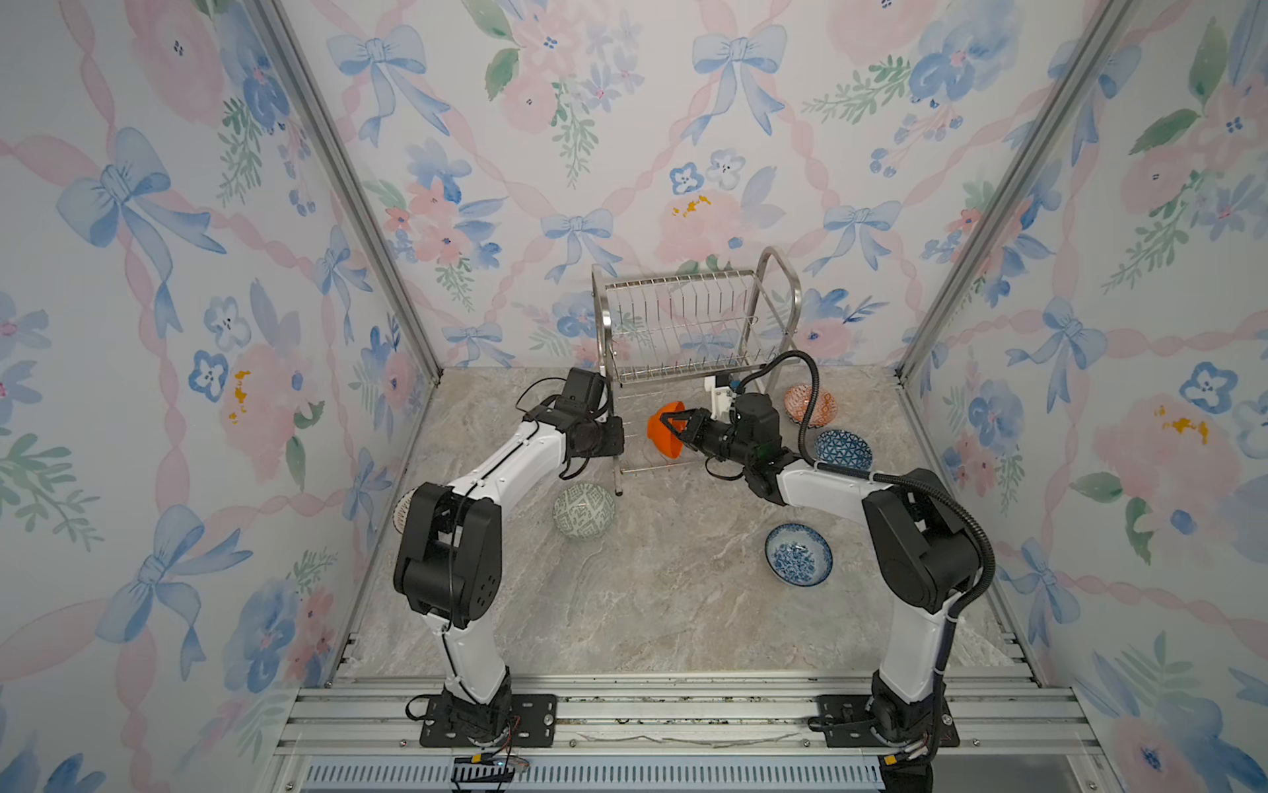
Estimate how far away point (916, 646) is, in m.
0.58
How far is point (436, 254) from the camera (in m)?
1.02
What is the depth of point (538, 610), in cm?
86.8
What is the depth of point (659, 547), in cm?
94.1
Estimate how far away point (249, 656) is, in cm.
67.7
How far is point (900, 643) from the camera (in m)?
0.61
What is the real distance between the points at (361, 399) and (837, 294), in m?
1.02
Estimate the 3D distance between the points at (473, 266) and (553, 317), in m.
0.20
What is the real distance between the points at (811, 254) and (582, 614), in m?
0.83
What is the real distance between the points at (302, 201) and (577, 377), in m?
0.54
